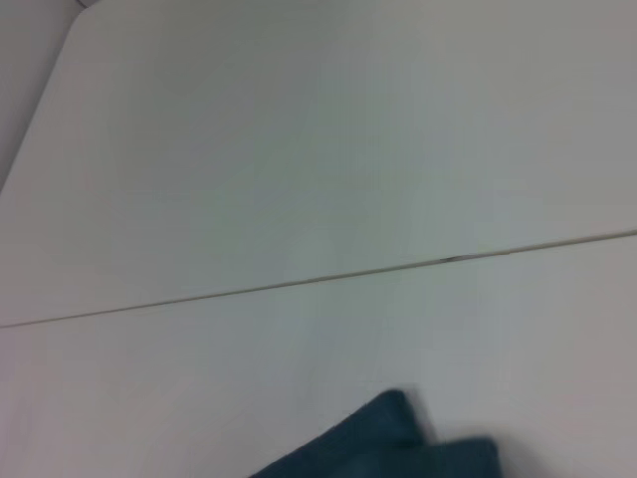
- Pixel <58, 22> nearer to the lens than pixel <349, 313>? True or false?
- false
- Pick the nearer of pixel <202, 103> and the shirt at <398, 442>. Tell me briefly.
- the shirt at <398, 442>
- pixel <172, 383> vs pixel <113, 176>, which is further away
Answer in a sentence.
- Pixel <113, 176> is further.
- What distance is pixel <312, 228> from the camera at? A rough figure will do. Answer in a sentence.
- Pixel <312, 228> sits about 50 cm away.
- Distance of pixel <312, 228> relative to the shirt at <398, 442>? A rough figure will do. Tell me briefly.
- Around 20 cm, point to point.
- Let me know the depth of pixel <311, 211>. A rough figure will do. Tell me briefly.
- Roughly 51 cm.
